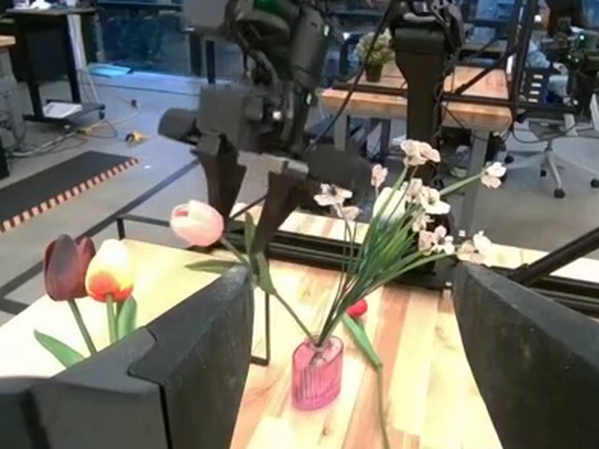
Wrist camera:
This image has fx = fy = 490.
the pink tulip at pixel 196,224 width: 1.6 inches
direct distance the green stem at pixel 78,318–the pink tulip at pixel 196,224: 4.3 inches
